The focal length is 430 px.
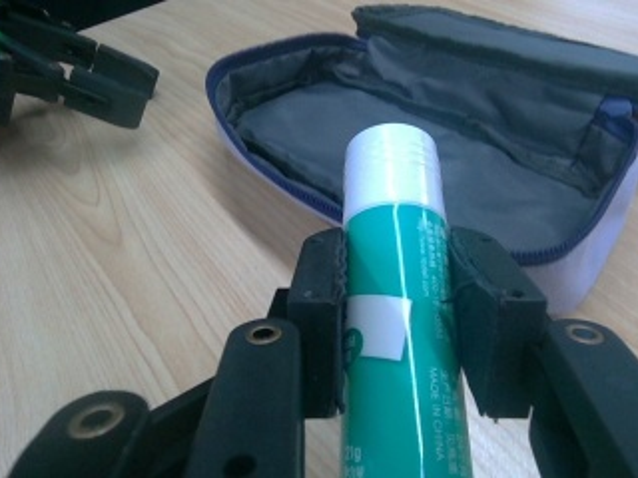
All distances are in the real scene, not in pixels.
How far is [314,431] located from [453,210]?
113 mm

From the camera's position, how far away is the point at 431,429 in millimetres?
73

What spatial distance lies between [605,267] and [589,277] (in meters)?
0.029

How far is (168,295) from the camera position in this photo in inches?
8.18

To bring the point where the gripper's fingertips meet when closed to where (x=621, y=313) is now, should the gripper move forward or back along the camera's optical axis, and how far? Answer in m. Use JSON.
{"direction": "forward", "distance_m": 0.054}

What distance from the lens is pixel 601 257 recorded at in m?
0.166

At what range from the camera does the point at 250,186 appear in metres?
0.249

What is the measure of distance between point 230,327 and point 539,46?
22.5cm

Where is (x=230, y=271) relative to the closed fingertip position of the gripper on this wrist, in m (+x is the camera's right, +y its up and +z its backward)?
(-0.061, -0.009, -0.100)

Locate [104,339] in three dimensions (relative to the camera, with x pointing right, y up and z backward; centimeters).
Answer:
(-9.2, -4.4, -19.7)

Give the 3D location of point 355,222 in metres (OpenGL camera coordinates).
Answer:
(0.009, 0.004, -0.101)

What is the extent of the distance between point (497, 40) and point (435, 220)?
199 mm

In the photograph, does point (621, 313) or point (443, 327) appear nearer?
point (443, 327)

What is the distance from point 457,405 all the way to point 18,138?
349 millimetres

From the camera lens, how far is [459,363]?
0.083 metres

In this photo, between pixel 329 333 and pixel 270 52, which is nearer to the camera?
pixel 329 333

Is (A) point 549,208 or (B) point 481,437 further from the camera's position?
(A) point 549,208

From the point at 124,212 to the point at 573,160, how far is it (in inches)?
9.53

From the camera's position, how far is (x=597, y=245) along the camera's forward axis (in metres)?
0.160

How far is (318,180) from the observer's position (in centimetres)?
21.9

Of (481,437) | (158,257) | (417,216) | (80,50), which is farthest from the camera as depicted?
(80,50)

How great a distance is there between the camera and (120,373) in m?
0.185

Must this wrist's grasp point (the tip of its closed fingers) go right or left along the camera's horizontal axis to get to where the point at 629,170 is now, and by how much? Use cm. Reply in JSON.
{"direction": "right", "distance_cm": 10.4}

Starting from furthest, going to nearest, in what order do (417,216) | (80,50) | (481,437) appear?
(80,50), (481,437), (417,216)

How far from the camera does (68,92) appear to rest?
252 mm

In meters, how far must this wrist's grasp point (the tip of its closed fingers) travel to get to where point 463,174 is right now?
0.125

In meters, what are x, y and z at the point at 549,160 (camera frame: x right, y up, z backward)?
(0.120, 0.041, -0.215)
